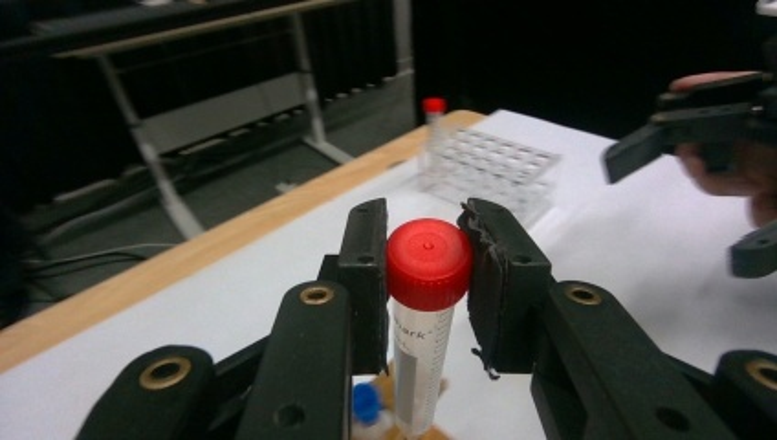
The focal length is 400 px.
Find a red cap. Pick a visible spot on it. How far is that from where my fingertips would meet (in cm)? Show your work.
Where the fingertips would meet: pixel (422, 246), depth ≈ 11.4 cm
Red cap: pixel (427, 246), depth ≈ 9.2 cm
Forward = object depth - fingertip depth = 9.2 - 11.4 = -2.2 cm
Right of the fingertips ≈ -0.1 cm
Down from the fingertips ≈ -0.1 cm
Distance = sqrt(forward^2 + right^2 + down^2) = sqrt((-2.2)^2 + (-0.1)^2 + (-0.1)^2) = 2.2 cm
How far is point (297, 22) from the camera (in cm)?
168.9
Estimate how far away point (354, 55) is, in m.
2.492
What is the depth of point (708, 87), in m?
0.251
